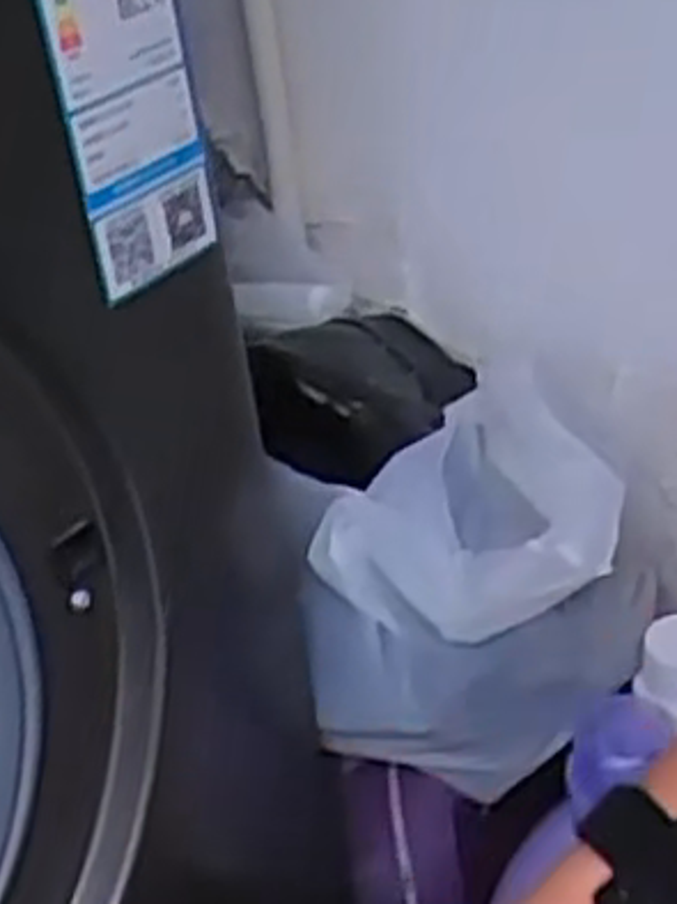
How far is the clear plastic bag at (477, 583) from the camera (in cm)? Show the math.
Edge pixels: (320, 740), (623, 483)
True span ≈ 20.0 cm
Span in the image = √((623 − 320)² + (740 − 483)²) = 397 px
Focal length ≈ 1470 px
Distance from the camera = focal length × true span ÷ span in the image = 1470 × 20.0 ÷ 397 = 74.1 cm
